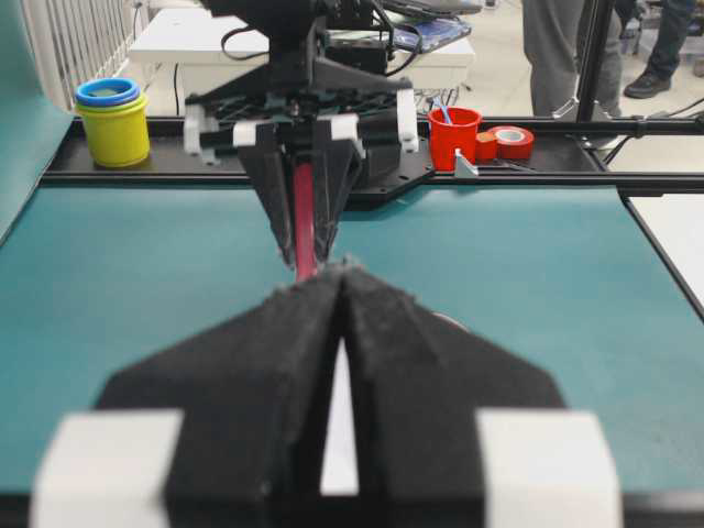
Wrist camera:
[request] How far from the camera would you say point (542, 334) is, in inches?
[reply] Roughly 22.7 inches.
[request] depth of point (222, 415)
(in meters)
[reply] Roughly 0.062 meters.
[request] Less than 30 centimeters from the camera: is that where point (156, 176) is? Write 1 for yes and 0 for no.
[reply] 0
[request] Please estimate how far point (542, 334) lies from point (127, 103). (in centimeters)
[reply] Roughly 52.0 centimeters.
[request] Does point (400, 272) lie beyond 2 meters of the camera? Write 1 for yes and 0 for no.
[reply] 0
